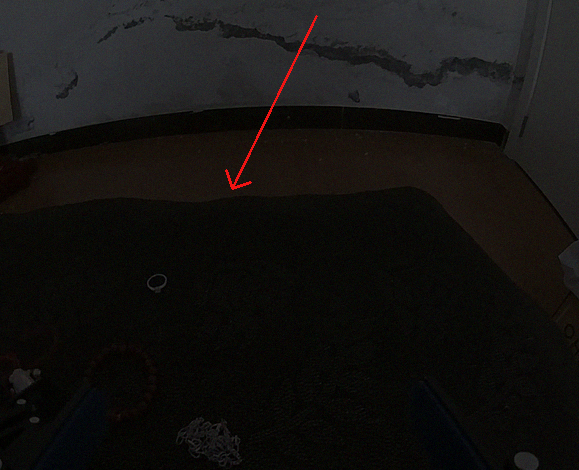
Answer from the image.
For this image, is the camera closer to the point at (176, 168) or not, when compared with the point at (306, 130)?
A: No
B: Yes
B
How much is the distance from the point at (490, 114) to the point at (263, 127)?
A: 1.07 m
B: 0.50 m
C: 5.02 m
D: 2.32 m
A
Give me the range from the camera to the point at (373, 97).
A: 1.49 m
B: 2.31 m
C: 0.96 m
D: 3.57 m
A
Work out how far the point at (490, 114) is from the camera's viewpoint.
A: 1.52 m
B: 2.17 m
A
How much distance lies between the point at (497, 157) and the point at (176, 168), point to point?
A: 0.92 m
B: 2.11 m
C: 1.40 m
C
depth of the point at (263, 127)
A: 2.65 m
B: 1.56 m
B
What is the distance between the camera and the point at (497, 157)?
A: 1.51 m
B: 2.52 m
A
